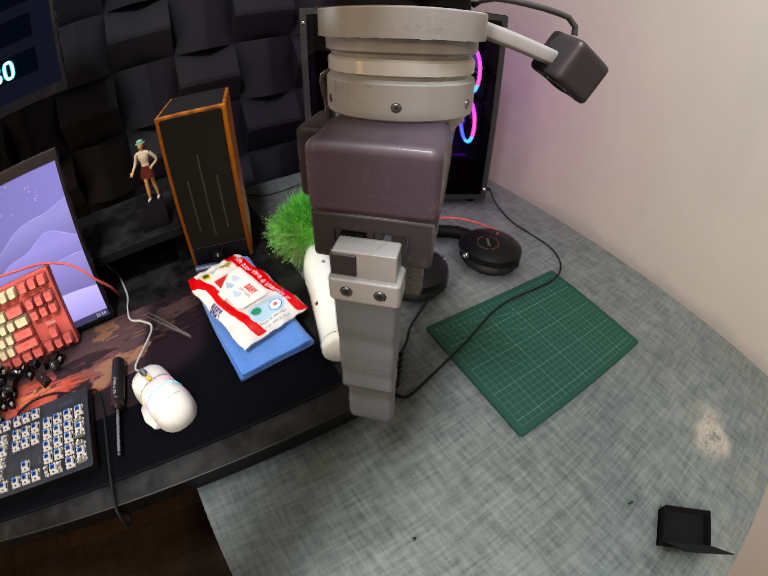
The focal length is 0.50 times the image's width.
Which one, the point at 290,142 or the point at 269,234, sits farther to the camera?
the point at 290,142

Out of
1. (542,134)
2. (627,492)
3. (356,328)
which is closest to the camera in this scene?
(356,328)

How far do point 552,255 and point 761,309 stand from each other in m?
0.471

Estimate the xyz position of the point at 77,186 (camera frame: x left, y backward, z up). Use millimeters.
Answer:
(723, -693, 240)

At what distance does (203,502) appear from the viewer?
364mm

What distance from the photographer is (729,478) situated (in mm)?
347

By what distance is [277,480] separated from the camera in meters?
0.395

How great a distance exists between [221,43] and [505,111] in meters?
0.735

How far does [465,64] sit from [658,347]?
0.632 m

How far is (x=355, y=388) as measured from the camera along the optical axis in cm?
19.6

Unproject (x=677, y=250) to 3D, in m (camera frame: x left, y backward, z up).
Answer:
(-0.612, -0.645, 0.078)

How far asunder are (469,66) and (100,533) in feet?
4.793

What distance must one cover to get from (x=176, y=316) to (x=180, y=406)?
195 mm

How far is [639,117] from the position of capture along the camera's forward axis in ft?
2.015

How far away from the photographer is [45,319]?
446 millimetres

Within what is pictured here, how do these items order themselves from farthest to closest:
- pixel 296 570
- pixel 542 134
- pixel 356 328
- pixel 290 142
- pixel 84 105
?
pixel 290 142
pixel 542 134
pixel 84 105
pixel 296 570
pixel 356 328

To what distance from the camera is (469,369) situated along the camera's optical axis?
1.704 ft

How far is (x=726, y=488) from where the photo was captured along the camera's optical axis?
0.337 meters

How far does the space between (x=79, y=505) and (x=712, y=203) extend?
109.8cm

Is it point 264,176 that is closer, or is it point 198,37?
point 198,37

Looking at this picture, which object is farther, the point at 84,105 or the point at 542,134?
the point at 542,134

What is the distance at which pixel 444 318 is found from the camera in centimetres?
59.9

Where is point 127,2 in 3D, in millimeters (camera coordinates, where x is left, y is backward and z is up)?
(550, -541, 613)
